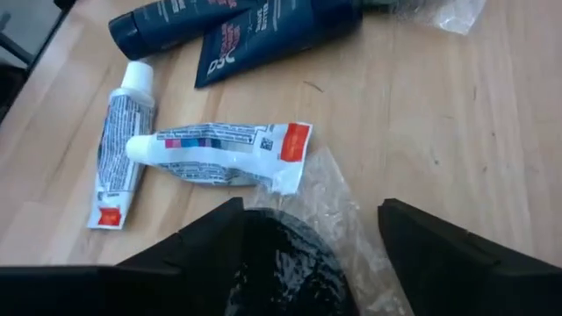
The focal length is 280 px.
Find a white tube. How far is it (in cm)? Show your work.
Location: (129, 118)
Opposite edges: (107, 228), (141, 62)
Apparent size = √((141 - 107)² + (228 - 62)²) = 169 px
Real size ≈ 9.9 cm
Depth = focal length · real size / apparent size = 280 · 9.9 / 169 = 16.4 cm
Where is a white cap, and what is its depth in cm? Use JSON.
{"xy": [139, 74], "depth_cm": 17.0}
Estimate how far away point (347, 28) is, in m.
0.141
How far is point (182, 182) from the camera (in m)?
0.150
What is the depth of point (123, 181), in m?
0.152
